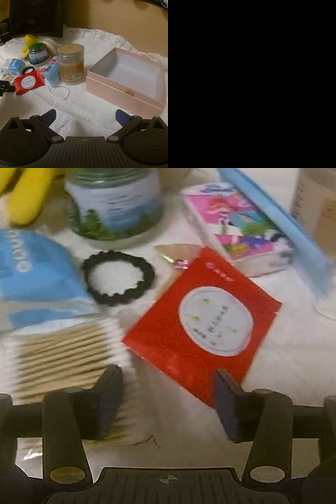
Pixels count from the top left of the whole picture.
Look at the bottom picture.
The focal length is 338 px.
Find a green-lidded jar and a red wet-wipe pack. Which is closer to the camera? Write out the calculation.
Green-lidded jar: pixel (114, 195), depth ~ 23.4 cm
Red wet-wipe pack: pixel (204, 325), depth ~ 19.5 cm
Compare the depths: 19.5 < 23.4
Closer to the camera: red wet-wipe pack
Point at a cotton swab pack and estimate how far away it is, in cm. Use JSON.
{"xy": [71, 359], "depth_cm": 17.0}
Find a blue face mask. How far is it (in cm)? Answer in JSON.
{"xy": [294, 236], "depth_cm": 22.7}
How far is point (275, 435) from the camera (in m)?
0.076
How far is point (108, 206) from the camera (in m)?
0.238
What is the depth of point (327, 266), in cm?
20.8
